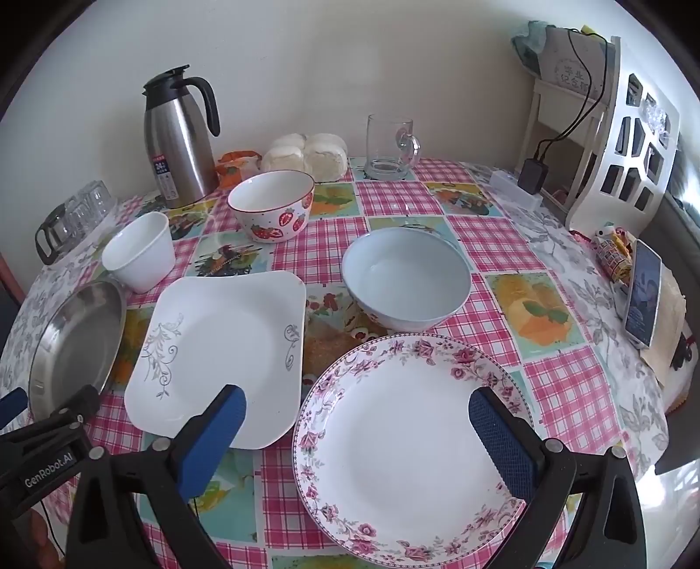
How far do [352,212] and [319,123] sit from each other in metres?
0.293

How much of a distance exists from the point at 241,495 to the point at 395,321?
17.9 centimetres

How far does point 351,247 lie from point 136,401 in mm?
243

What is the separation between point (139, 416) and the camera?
0.156 meters

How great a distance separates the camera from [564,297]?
0.915 feet

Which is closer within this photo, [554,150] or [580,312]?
[580,312]

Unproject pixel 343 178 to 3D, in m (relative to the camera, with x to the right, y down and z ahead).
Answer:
(-0.021, -0.235, 0.445)

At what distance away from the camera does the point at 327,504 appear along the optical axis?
0.466 ft

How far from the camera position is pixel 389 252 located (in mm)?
264

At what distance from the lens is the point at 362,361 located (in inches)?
8.06

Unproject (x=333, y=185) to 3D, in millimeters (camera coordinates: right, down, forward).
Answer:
(-37, -208, 422)

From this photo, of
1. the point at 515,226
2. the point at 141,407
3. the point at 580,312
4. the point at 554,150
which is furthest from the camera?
the point at 554,150

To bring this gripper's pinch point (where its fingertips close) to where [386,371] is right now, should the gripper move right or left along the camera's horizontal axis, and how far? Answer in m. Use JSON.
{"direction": "right", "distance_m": 0.025}

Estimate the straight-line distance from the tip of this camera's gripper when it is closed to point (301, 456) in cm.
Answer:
7.5

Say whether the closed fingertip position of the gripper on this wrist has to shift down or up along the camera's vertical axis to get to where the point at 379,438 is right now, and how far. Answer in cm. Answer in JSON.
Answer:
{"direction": "down", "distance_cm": 6.0}

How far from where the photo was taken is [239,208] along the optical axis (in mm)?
309

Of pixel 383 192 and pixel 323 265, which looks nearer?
pixel 323 265

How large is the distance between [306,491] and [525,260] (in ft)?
1.222

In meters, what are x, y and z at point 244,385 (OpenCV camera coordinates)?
(-0.093, 0.065, 0.205)

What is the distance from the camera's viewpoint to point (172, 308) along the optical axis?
0.233m

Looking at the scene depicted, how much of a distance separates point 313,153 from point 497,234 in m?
0.316

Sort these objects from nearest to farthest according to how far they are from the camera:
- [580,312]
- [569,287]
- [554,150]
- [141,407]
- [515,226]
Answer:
1. [141,407]
2. [580,312]
3. [569,287]
4. [515,226]
5. [554,150]

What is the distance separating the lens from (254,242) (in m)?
0.332

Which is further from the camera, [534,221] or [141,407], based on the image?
[534,221]

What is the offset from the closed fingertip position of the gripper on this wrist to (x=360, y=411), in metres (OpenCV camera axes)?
(0.003, 0.042, 0.065)

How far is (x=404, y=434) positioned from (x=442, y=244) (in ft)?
0.580

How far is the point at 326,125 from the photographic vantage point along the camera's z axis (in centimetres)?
48.5
